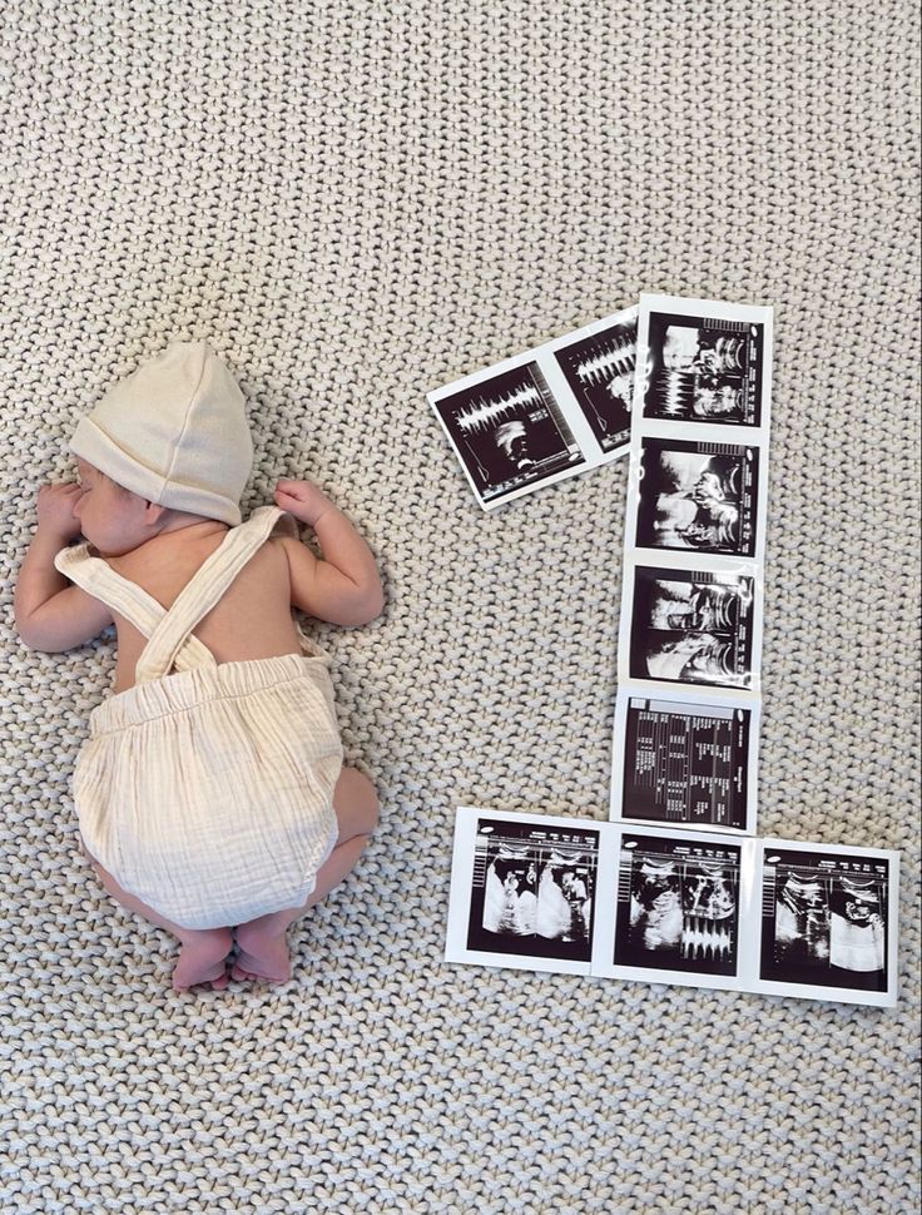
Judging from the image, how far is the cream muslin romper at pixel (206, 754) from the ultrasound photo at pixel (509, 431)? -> 33.9 cm
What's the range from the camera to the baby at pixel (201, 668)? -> 110.5 cm
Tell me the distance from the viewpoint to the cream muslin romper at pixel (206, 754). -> 108.3 cm
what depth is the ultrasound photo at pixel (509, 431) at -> 122.9 cm
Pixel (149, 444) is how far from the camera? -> 111.2 cm
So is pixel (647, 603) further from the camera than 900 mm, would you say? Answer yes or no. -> yes
